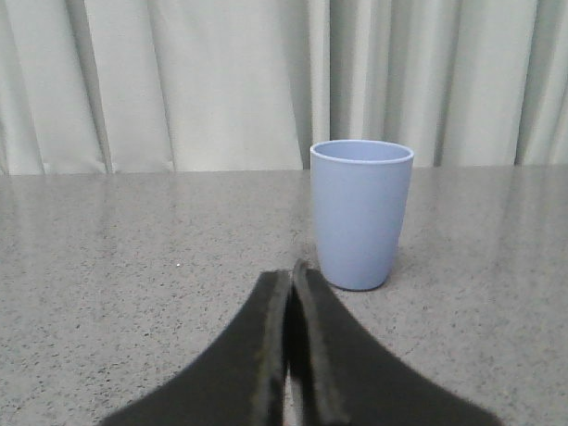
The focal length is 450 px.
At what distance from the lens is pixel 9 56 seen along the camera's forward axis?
1.972 feet

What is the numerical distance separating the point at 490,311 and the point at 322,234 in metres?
0.133

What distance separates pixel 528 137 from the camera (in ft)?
2.437

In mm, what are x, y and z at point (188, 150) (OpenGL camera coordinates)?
(-143, 94, -679)

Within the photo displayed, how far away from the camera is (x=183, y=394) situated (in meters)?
0.066

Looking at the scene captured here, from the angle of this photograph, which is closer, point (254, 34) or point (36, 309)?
point (36, 309)

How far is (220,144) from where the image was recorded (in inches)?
26.62

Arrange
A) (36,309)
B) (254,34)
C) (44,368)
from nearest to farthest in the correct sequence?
1. (44,368)
2. (36,309)
3. (254,34)

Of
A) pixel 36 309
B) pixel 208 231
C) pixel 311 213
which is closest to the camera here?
pixel 36 309

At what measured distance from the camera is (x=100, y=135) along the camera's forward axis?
2.132ft

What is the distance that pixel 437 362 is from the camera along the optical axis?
0.280m

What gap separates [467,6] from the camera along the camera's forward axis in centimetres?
68.2

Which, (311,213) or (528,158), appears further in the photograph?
(528,158)

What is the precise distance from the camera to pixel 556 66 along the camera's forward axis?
70.0cm

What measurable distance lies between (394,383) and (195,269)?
13.11 inches

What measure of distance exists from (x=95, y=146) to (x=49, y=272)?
31.9 centimetres

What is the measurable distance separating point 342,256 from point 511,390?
0.137 m

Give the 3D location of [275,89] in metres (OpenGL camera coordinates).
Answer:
(-0.012, 0.178, -0.648)

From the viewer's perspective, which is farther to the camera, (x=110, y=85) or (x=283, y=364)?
(x=110, y=85)

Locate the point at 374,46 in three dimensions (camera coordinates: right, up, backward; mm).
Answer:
(135, 247, -665)

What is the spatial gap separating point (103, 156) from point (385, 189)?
0.486 meters

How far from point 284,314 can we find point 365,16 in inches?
25.08

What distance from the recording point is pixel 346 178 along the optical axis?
31.4 cm
